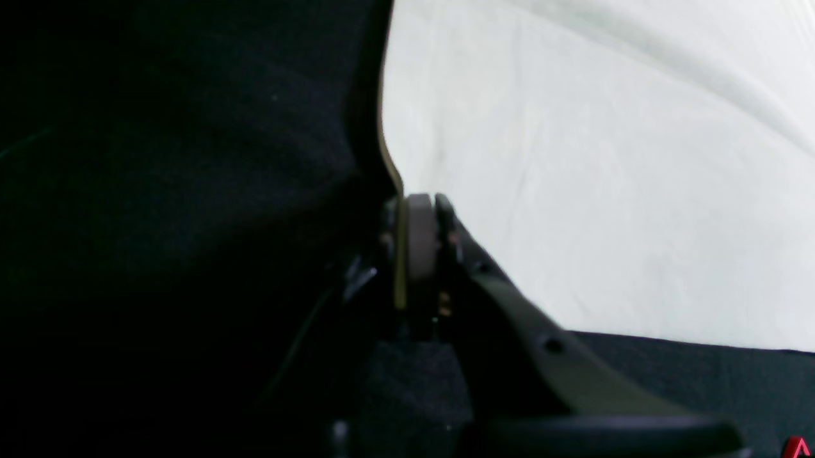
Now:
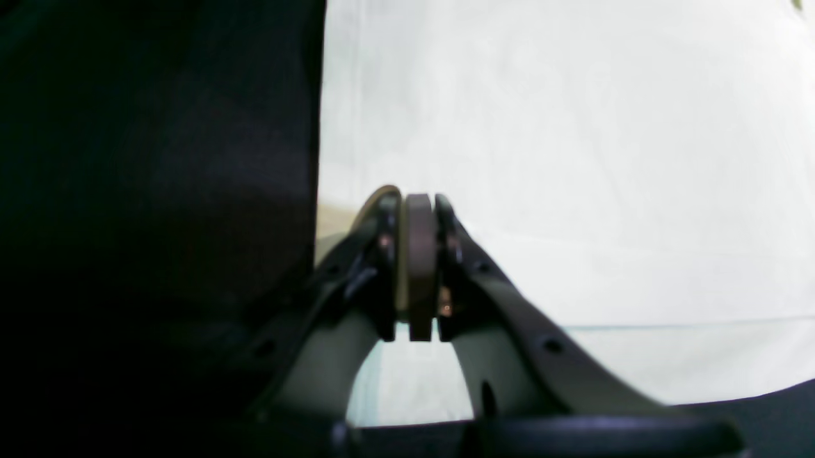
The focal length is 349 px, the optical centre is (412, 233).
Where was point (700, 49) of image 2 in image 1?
out of view
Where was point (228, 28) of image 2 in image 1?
out of view
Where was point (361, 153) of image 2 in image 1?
out of view
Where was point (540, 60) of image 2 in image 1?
out of view
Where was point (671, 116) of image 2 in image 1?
out of view
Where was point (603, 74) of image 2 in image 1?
out of view
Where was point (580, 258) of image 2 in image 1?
out of view
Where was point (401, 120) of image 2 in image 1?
out of view
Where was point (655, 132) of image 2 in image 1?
out of view
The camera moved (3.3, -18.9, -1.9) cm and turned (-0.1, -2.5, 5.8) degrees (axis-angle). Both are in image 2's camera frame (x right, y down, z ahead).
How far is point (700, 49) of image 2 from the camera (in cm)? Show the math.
In image 1: out of view, so can't triangulate
Depth ~ 24.3 cm
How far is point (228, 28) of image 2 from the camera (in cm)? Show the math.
In image 1: out of view, so can't triangulate
Depth ~ 15.9 cm
